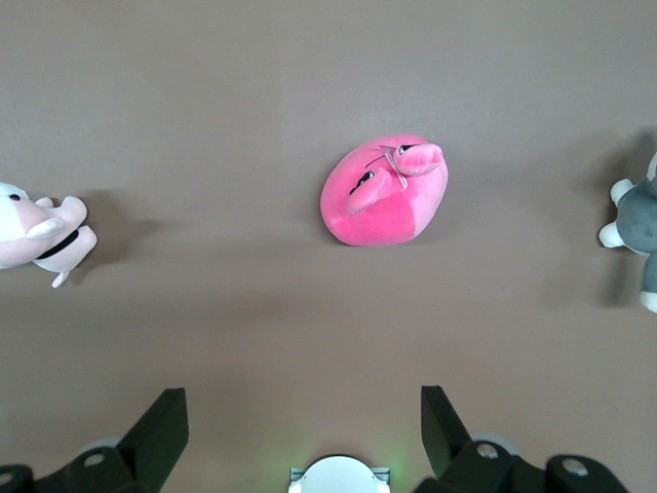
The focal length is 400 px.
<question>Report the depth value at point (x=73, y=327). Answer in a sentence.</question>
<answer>The estimated depth of point (x=73, y=327) from the camera is 27.4 inches.</answer>
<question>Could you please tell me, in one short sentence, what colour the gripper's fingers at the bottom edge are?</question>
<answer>The gripper's fingers are black.</answer>
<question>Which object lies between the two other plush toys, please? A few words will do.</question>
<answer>The round, bright pink plush</answer>
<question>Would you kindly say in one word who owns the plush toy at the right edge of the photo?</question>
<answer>Unknown</answer>
